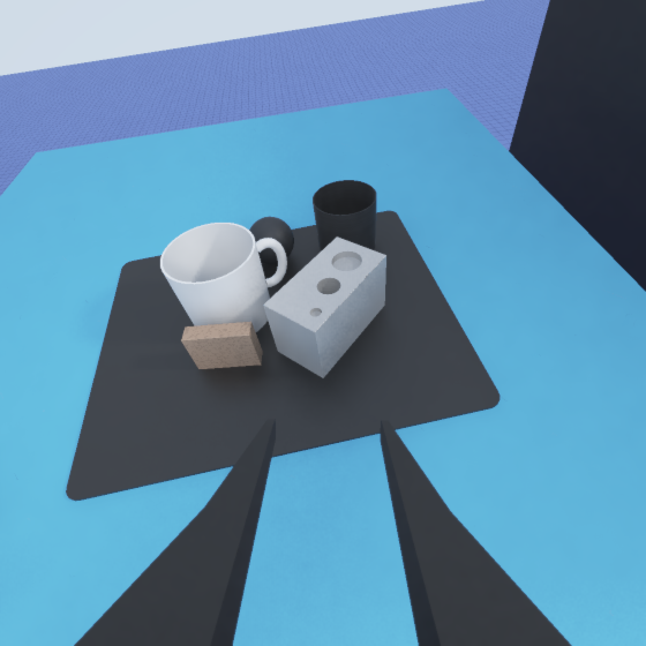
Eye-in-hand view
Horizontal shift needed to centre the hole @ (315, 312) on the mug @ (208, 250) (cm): 12.6
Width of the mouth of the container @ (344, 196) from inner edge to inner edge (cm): 7.2
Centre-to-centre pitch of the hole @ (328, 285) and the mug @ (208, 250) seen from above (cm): 12.1
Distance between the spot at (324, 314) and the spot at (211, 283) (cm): 10.5
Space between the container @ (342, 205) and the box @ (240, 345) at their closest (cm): 15.4
